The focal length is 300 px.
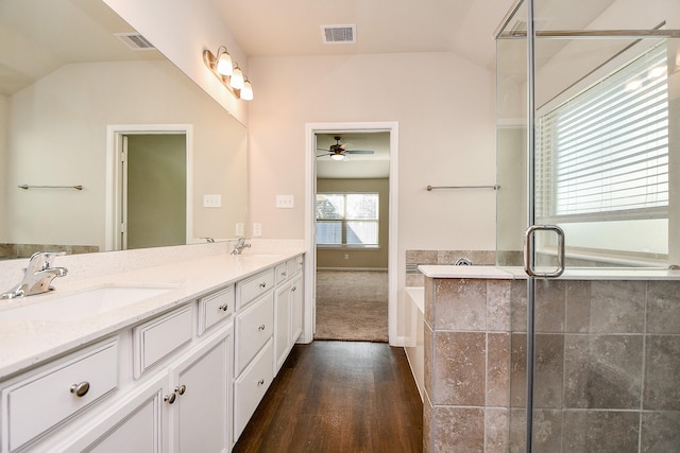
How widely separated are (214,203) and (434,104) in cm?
208

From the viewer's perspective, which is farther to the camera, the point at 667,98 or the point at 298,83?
the point at 298,83

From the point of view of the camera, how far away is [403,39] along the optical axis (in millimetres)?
2520

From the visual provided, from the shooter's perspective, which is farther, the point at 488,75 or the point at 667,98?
the point at 488,75

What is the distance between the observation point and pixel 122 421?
0.71 m

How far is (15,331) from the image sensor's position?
0.63 metres

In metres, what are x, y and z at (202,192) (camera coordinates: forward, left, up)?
(2.05, 0.95, 0.23)

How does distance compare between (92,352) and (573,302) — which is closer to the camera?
(92,352)

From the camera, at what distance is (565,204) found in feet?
4.21

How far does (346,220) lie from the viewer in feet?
24.5

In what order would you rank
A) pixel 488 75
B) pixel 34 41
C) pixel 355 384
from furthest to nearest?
pixel 488 75 > pixel 355 384 > pixel 34 41

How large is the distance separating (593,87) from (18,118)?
2218 mm

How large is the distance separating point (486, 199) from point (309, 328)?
77.7 inches

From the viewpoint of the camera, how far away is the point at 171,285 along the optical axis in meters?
1.10

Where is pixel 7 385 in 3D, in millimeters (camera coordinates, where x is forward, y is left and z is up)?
(478, 535, -257)

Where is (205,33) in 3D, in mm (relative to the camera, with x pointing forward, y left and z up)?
(2062, 934, 1344)

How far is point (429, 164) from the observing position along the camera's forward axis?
270cm

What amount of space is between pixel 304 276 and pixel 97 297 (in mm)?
1790

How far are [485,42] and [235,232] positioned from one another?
2.55 meters

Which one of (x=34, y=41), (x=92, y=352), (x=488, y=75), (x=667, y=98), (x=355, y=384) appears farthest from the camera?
(x=488, y=75)

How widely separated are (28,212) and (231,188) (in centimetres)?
148

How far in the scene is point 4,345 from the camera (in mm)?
545

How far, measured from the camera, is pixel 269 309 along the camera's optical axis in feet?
5.84
